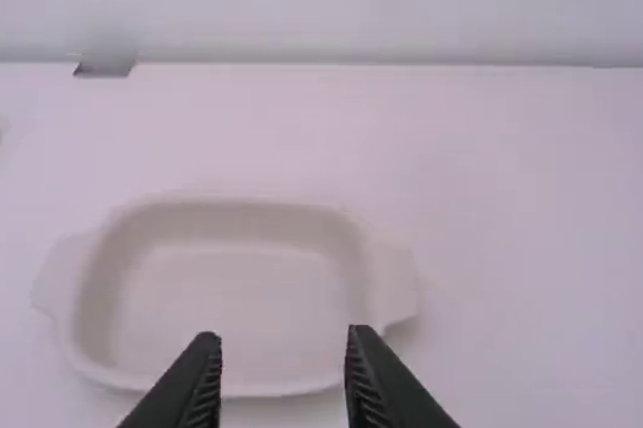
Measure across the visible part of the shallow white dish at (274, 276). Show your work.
Actual size ≈ 23.5 cm
Edge pixels: (33, 291), (415, 303)
Apparent size = √((415 − 33)² + (303 − 291)²) = 382 px
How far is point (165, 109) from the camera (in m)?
0.498
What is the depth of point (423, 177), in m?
0.421
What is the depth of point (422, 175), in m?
0.422
